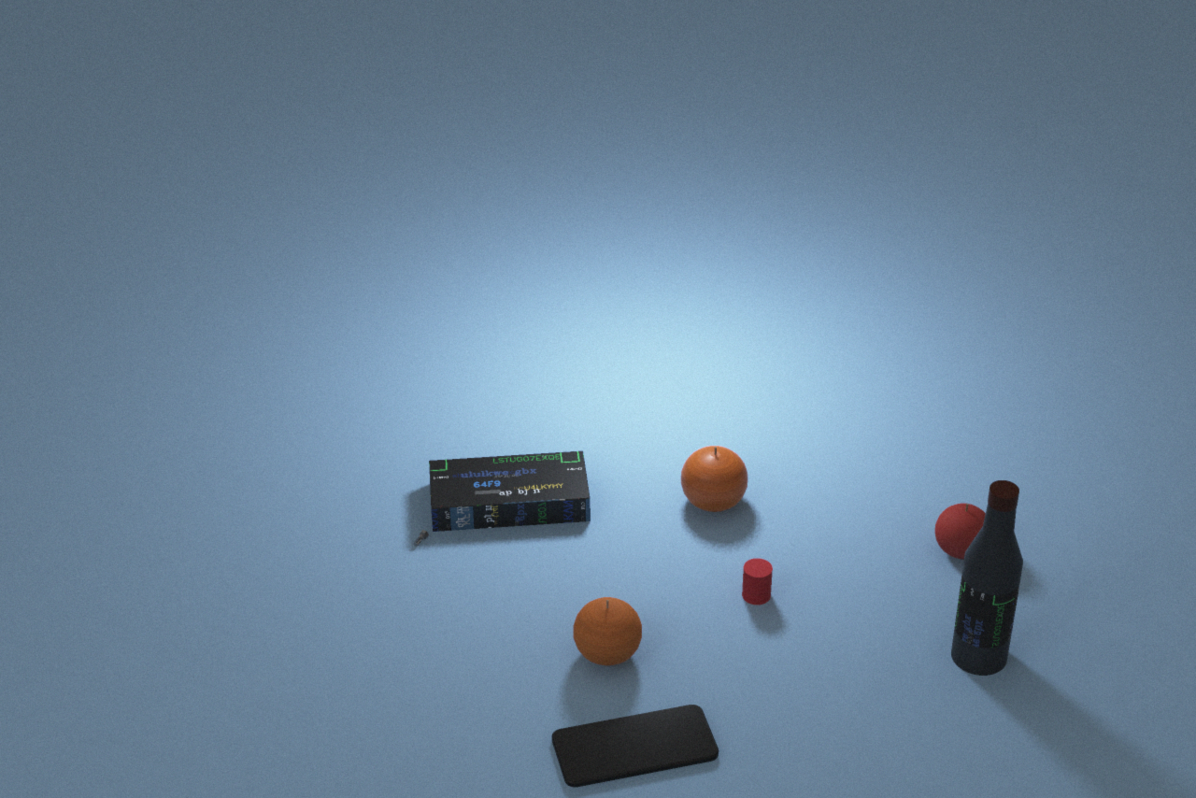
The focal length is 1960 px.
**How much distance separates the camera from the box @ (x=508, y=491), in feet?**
7.5 feet

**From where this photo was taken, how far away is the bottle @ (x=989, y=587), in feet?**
6.6 feet

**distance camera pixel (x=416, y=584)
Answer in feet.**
7.2 feet

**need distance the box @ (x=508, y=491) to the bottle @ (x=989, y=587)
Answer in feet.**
1.9 feet

